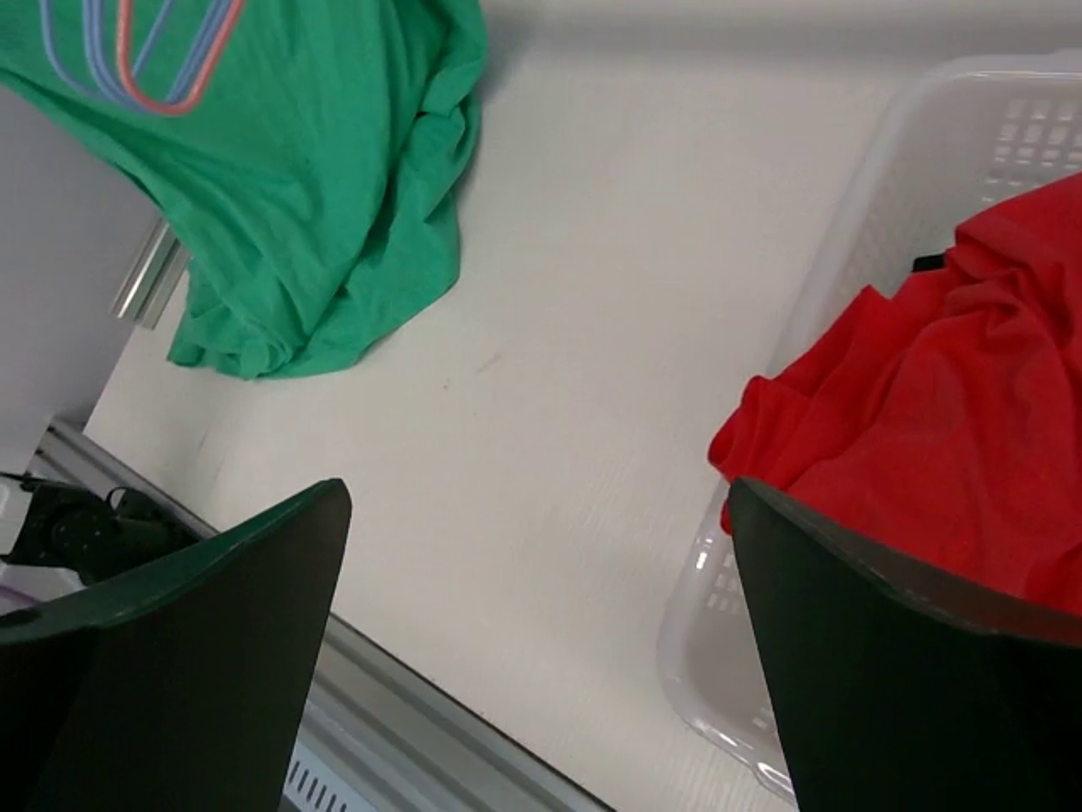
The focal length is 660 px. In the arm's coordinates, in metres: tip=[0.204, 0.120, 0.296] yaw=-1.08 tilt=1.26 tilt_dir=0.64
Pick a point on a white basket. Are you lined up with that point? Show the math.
White basket: at (986, 127)
Spot straight below the gripper: (710, 572)
Offset right in the picture ~ 0.154 m
Offset up in the picture ~ 0.212 m
Picture right, in the arm's axes = (cos(yaw), sin(yaw)) = (cos(-1.08), sin(-1.08)) = (0.471, -0.882)
Picture up, in the arm's axes = (-sin(yaw), cos(yaw)) = (0.882, 0.471)
Move = offset right * picture right + offset up * picture up = 0.154 * (0.471, -0.882) + 0.212 * (0.882, 0.471) = (0.260, -0.036) m
New position = tip + move = (0.204, 0.120) + (0.260, -0.036) = (0.464, 0.084) m
Length of the move = sqrt(0.260**2 + (-0.036)**2) = 0.262 m
Lined up (within 0.02 m)? 0.262 >= 0.02, so no
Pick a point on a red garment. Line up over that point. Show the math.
Red garment: at (922, 427)
Spot straight below the gripper: (710, 572)
Offset right in the picture ~ 0.094 m
Offset up in the picture ~ 0.049 m
Picture right, in the arm's axes = (cos(yaw), sin(yaw)) = (cos(-1.08), sin(-1.08)) = (0.471, -0.882)
Picture up, in the arm's axes = (-sin(yaw), cos(yaw)) = (0.882, 0.471)
Move = offset right * picture right + offset up * picture up = 0.094 * (0.471, -0.882) + 0.049 * (0.882, 0.471) = (0.087, -0.060) m
New position = tip + move = (0.204, 0.120) + (0.087, -0.060) = (0.291, 0.060) m
Length of the move = sqrt(0.087**2 + (-0.060)**2) = 0.106 m
Lined up before moving (within 0.02 m)? 0.106 >= 0.02, so no
